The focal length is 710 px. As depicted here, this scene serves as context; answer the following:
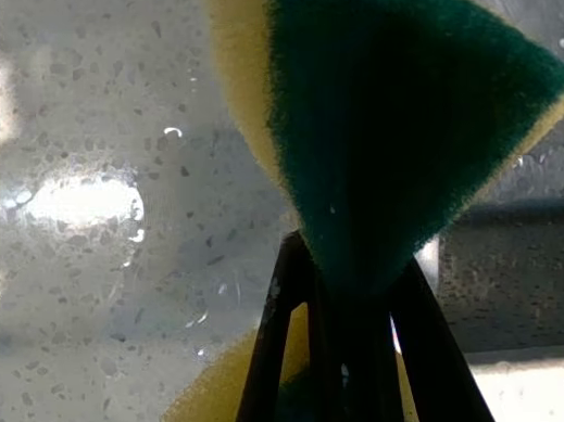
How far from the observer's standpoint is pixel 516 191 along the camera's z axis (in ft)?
1.488

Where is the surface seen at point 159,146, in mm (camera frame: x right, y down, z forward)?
(-37, -19, 215)

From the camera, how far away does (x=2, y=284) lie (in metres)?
0.215

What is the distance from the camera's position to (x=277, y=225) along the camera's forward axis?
223 millimetres

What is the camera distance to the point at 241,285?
224 millimetres

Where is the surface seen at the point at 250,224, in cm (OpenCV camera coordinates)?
(-1.0, 0.4, 22.1)

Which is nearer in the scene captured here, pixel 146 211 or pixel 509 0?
pixel 146 211

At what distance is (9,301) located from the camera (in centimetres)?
21.7

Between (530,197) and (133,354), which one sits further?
(530,197)

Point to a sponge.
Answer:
[376, 104]

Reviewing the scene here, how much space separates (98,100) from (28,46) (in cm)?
2.4

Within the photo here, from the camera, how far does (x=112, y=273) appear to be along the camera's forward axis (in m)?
0.219

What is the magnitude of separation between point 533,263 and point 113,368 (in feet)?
1.011

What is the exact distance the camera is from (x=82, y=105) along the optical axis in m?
0.211

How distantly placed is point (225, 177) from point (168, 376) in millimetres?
67

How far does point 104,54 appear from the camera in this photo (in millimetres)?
209

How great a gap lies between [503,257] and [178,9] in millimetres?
302
